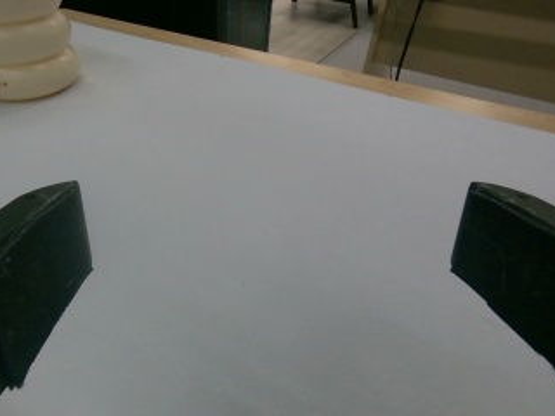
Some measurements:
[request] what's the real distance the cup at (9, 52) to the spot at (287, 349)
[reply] 32.0 cm
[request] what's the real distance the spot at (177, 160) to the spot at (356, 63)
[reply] 238.7 cm
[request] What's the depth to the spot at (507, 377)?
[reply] 17.0 cm
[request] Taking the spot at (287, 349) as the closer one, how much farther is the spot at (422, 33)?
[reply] 119.2 cm
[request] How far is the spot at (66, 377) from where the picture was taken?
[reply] 15.2 cm
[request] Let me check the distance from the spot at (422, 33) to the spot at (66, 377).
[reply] 151.6 cm
